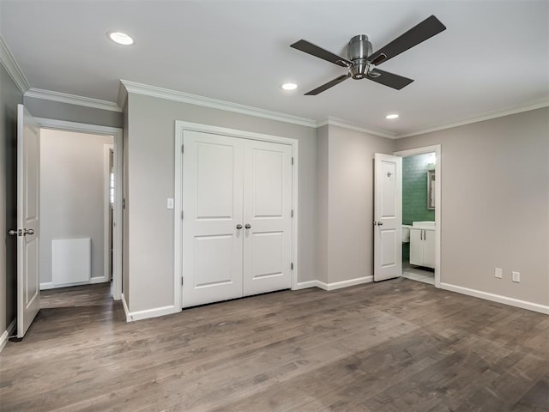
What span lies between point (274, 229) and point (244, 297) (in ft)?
3.13

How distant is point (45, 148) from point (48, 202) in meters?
0.80

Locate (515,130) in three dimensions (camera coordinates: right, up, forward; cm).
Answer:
(295, 93, 351)

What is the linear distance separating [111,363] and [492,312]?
3.89 meters

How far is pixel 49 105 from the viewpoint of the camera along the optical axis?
3.14 meters

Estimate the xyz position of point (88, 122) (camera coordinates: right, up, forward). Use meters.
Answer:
(-2.14, 0.97, 3.32)

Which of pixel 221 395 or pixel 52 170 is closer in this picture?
pixel 221 395

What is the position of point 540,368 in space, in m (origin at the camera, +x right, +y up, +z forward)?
(1.97, -1.20, 2.13)

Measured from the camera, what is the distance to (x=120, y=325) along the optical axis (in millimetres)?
2830

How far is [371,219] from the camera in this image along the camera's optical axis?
15.0ft

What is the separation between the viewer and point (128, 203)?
296 centimetres

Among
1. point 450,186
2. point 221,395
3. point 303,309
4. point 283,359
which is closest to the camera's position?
point 221,395

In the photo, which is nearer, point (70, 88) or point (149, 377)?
point (149, 377)

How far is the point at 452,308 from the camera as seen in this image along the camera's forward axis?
339 centimetres

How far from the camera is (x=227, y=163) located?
3525 millimetres

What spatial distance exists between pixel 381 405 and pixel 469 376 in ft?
2.62

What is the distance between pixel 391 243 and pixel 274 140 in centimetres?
258

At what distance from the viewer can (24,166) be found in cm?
254

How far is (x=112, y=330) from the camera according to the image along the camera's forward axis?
273 cm

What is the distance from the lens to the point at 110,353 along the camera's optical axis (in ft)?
7.57

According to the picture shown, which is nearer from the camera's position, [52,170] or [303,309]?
[303,309]

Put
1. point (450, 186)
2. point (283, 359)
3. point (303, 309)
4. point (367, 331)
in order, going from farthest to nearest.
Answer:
point (450, 186) → point (303, 309) → point (367, 331) → point (283, 359)

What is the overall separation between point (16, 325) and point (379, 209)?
15.0ft
